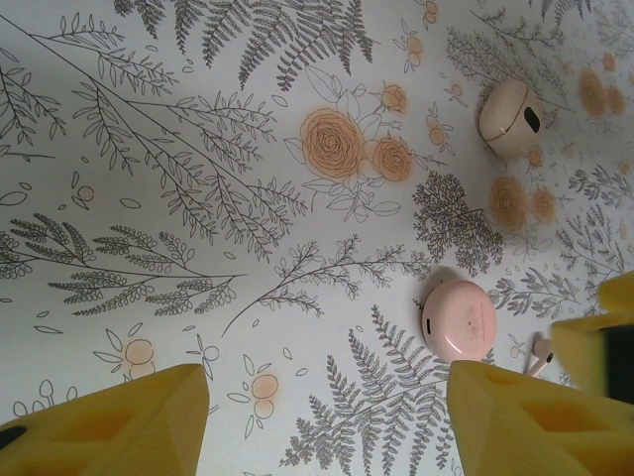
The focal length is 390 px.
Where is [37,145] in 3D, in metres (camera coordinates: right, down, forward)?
(-0.110, -0.036, 0.149)

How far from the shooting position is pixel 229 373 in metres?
0.173

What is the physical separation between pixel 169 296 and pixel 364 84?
0.522 feet

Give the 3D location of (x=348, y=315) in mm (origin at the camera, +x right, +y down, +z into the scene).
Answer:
(15, 41, 206)

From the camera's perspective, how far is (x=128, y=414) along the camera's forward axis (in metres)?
0.070

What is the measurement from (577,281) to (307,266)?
9.53 inches

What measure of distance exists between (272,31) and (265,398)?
0.185m

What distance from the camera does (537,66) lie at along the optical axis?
315mm

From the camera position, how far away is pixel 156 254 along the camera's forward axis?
16.4cm

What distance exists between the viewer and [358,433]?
20.1 cm

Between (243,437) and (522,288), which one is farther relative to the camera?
(522,288)

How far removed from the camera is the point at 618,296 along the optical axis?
0.208 meters

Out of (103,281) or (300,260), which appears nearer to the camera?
(103,281)

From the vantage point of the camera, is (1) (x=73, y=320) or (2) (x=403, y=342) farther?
(2) (x=403, y=342)

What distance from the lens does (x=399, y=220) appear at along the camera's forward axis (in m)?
0.229

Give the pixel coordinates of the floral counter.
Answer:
(199,199)

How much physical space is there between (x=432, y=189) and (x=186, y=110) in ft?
0.495

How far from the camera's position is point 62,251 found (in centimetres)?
14.9
